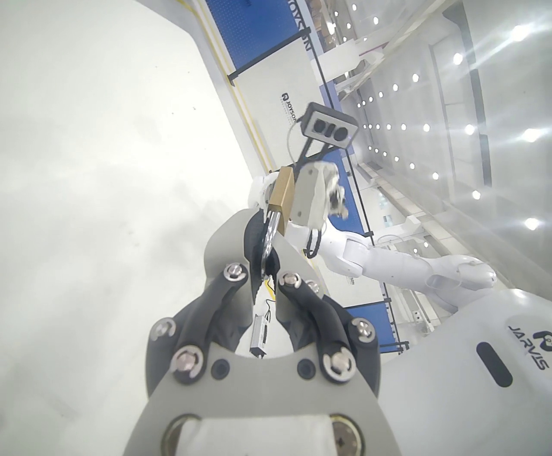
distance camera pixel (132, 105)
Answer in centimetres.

Around 32.1 centimetres.

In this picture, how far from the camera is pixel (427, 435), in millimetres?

Roughly 297 millimetres from the viewpoint.

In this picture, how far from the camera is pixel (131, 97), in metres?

It's 0.321 metres away.

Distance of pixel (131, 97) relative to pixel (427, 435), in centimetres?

I'd say 73.3 centimetres.

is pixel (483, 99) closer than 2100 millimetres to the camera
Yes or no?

no

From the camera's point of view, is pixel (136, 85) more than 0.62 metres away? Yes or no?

no

